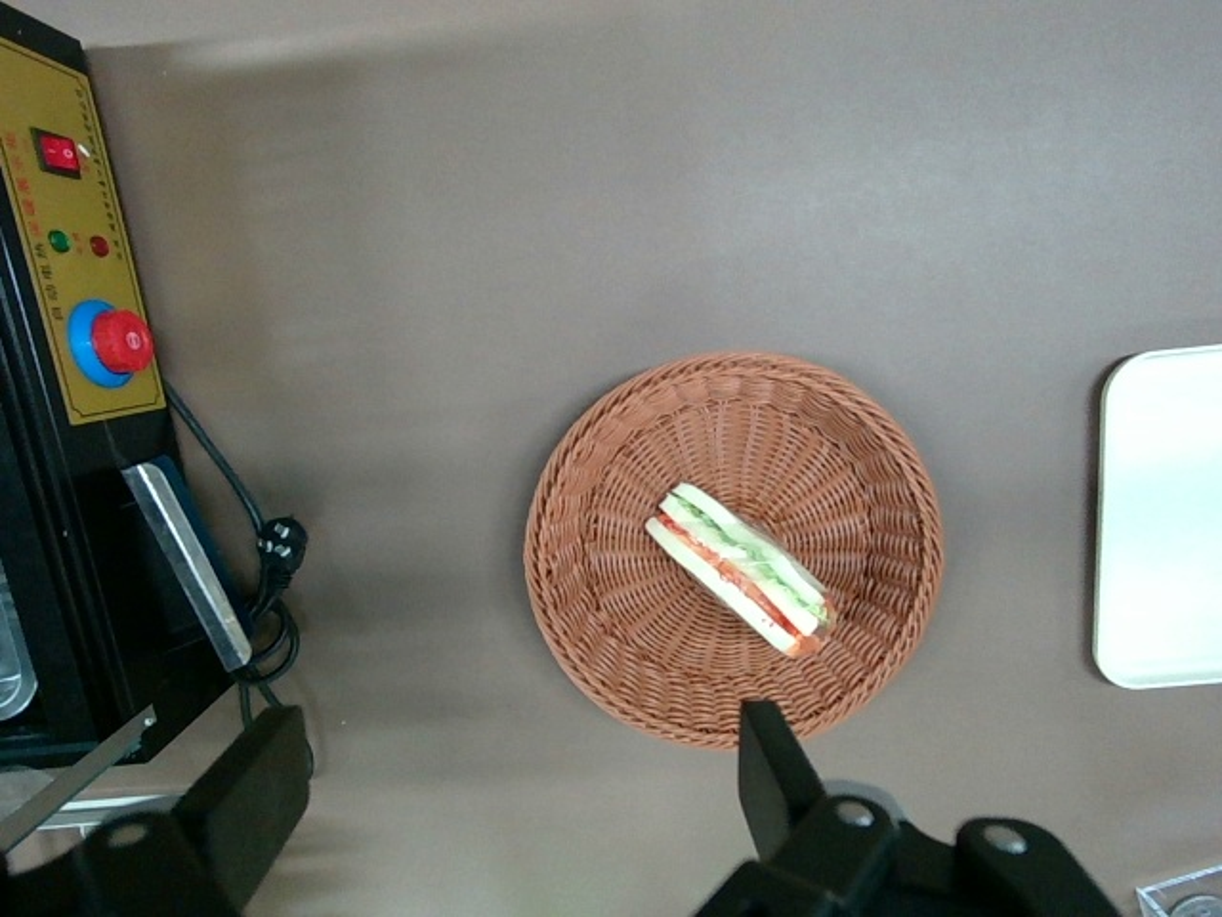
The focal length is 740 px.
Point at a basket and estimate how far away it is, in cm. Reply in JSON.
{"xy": [611, 575], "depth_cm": 57.1}
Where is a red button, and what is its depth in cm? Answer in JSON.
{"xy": [121, 344], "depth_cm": 50.2}
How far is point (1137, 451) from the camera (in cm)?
54.9
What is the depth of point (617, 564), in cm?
57.0
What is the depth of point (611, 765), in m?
0.617
